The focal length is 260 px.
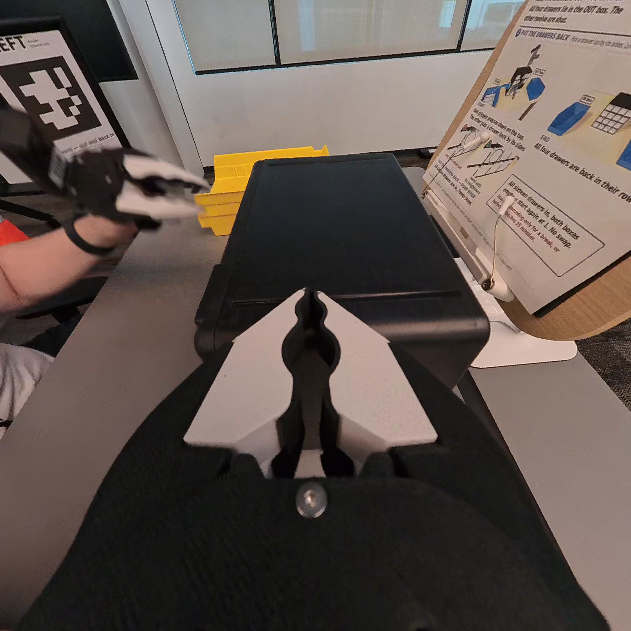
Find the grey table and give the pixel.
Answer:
(119, 341)

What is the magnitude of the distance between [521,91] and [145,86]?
2831 mm

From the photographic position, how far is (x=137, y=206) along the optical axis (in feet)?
1.07

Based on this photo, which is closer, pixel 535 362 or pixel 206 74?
pixel 535 362

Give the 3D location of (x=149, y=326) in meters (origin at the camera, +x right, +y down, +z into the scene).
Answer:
(-0.272, 0.018, 0.435)

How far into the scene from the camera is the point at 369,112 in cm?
248.9

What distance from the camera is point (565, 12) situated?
242 mm

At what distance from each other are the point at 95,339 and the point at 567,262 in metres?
0.60

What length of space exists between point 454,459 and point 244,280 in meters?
0.14

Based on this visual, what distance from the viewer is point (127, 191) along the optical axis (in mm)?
329

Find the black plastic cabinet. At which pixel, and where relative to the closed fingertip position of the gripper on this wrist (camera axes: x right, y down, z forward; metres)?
(341, 239), offset (0.021, -0.042, 0.040)

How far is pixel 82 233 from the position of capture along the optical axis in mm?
386

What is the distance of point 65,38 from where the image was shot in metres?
0.67

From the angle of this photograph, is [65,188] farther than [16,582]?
Yes

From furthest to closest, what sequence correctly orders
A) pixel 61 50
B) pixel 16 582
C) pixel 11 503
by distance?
pixel 61 50 > pixel 11 503 > pixel 16 582

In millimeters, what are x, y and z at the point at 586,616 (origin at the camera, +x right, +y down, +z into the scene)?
(42, 46, 41)

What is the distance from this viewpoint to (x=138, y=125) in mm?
2214

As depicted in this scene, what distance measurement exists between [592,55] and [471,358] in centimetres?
28.1

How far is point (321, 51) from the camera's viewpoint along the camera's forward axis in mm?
2201
